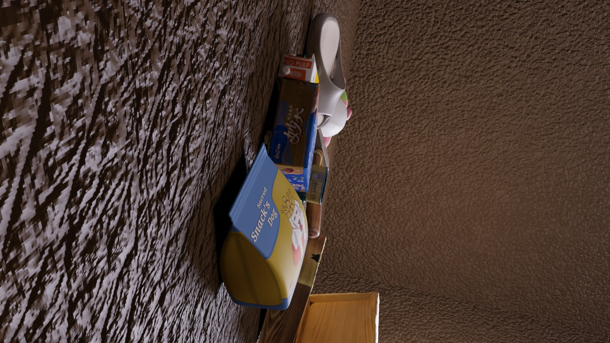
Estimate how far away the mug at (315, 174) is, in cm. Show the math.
Edges: (323, 155), (302, 202)
Actual span across the view: about 11.4 cm
Span in the image = sqrt((323 - 302)^2 + (202 - 155)^2) = 51 px
Focal length: about 440 px
Distance from the camera = focal length * actual span / span in the image = 440 * 11.4 / 51 = 98.4 cm
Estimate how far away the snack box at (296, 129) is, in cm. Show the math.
Edges: (313, 83), (297, 191)
Actual span across the view: about 20.7 cm
Span in the image = sqrt((313 - 297)^2 + (191 - 83)^2) = 109 px
Distance from the camera = focal length * actual span / span in the image = 440 * 20.7 / 109 = 83.6 cm
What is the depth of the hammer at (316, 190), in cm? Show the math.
Edges: (323, 137), (309, 237)
Actual span across the view: about 24.7 cm
Span in the image = sqrt((323 - 309)^2 + (237 - 137)^2) = 101 px
Distance from the camera = focal length * actual span / span in the image = 440 * 24.7 / 101 = 107.6 cm
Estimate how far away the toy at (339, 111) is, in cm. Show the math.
Edges: (345, 91), (326, 146)
Actual span across the view: about 16.6 cm
Span in the image = sqrt((345 - 326)^2 + (146 - 91)^2) = 58 px
Distance from the camera = focal length * actual span / span in the image = 440 * 16.6 / 58 = 125.9 cm
